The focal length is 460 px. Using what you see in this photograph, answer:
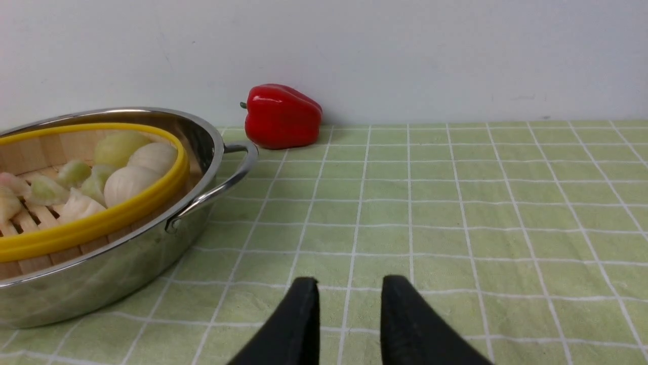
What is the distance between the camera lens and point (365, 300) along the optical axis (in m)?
0.333

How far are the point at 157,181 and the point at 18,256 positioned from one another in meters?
0.104

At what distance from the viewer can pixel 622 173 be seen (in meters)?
0.438

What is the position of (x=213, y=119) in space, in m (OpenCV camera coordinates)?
(-0.158, -0.093, 0.604)

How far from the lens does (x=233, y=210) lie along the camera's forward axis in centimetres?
44.9

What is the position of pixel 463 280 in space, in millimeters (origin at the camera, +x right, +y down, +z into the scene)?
(96, 66, 340)

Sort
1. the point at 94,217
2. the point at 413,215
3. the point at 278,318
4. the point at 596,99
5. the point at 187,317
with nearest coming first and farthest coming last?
the point at 278,318 → the point at 94,217 → the point at 187,317 → the point at 413,215 → the point at 596,99

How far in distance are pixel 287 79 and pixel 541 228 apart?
1.089ft

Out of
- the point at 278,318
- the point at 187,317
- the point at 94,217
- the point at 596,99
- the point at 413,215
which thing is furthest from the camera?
the point at 596,99

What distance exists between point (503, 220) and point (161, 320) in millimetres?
285

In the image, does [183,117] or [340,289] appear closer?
[340,289]

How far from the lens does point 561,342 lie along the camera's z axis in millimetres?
288

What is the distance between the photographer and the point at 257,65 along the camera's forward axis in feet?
1.805

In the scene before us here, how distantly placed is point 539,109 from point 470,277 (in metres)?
0.289

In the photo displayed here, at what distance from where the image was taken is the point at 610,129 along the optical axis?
0.513 m

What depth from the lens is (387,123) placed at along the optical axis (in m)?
0.577

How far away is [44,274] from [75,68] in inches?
16.03

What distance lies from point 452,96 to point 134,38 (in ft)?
1.259

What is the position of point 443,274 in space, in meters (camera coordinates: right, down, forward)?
(0.083, 0.063, 0.347)

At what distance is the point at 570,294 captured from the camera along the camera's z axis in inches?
12.61

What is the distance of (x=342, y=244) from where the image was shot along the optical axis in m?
0.390

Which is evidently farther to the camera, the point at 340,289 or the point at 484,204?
the point at 484,204
